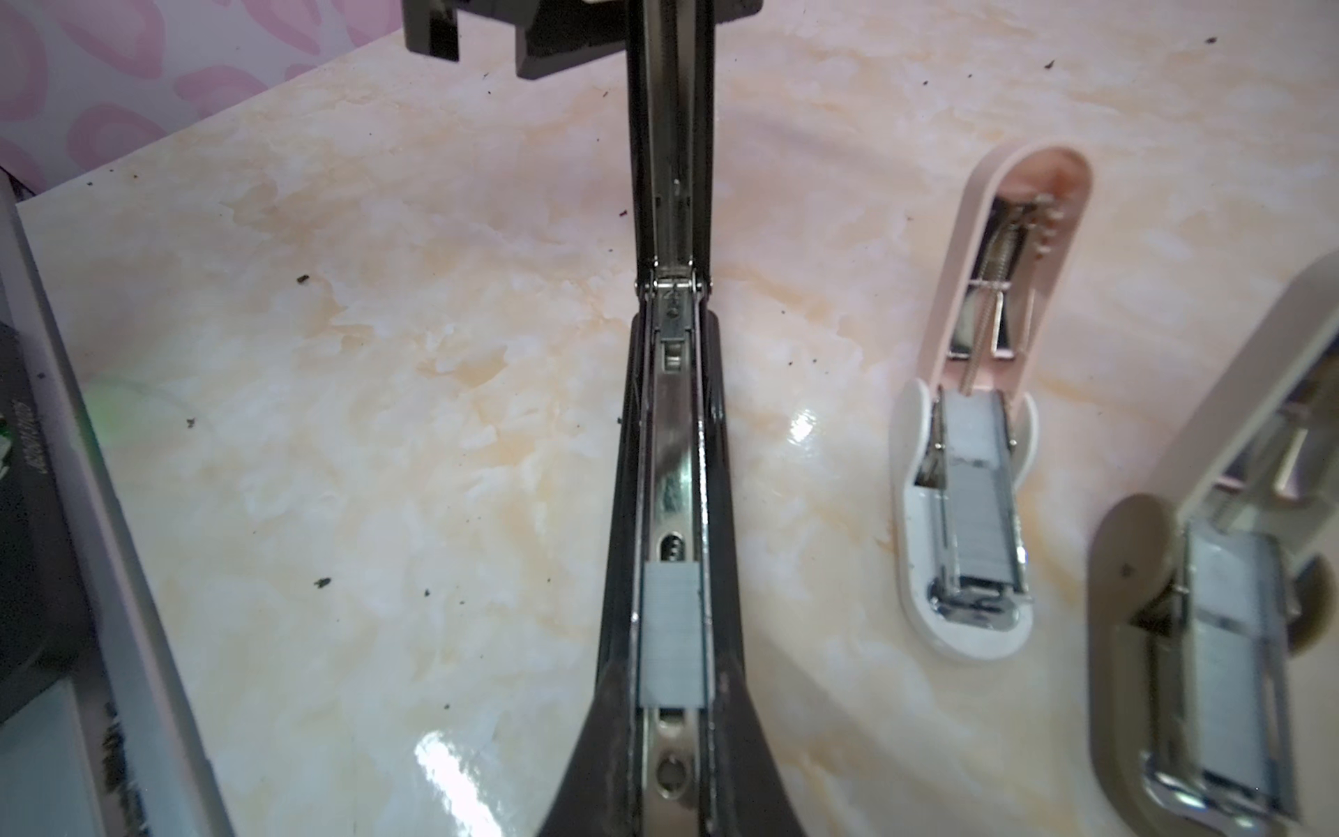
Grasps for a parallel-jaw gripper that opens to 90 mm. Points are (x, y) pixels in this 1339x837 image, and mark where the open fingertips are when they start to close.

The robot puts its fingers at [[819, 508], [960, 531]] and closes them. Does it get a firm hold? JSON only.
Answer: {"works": false, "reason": "finger_hits_object"}

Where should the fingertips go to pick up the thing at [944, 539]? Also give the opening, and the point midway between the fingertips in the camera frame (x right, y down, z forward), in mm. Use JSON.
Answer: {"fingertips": [[865, 437], [1074, 464]], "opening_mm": 50, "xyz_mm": [79, 8, 123]}

